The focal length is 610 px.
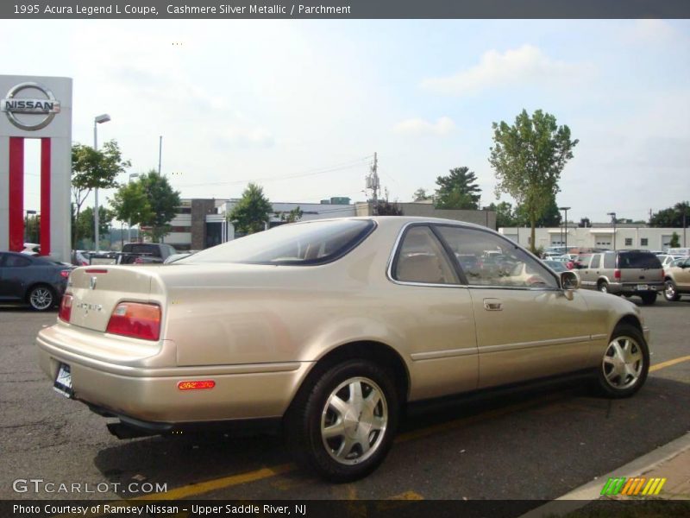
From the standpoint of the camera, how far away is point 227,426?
316cm

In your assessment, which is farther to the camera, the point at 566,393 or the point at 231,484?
the point at 566,393

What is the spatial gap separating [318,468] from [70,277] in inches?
85.3

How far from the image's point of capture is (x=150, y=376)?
2.97m

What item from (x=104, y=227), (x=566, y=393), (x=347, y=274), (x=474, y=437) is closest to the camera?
(x=347, y=274)

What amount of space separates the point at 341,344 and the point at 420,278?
2.85 feet

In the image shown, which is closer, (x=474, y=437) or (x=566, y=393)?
(x=474, y=437)

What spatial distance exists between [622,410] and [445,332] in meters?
2.21

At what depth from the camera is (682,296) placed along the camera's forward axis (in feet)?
74.0

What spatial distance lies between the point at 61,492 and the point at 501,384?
284cm

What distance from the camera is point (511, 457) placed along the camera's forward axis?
3955mm

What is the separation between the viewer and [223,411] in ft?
10.2

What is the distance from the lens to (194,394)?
119 inches

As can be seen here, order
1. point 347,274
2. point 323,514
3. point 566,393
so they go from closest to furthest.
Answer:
point 323,514 → point 347,274 → point 566,393

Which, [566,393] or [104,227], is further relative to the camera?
[104,227]

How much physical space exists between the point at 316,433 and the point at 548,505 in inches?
49.8

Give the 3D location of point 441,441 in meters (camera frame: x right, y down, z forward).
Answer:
(0.67, 1.27, 4.25)

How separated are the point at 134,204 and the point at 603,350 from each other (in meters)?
37.8

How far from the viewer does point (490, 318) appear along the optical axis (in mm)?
4195

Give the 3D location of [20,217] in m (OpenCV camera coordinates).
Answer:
(-11.57, -1.49, 21.84)

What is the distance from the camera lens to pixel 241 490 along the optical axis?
336 centimetres

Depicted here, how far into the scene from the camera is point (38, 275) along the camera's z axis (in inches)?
518

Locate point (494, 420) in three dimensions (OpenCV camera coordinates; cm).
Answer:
(117, 126, 480)
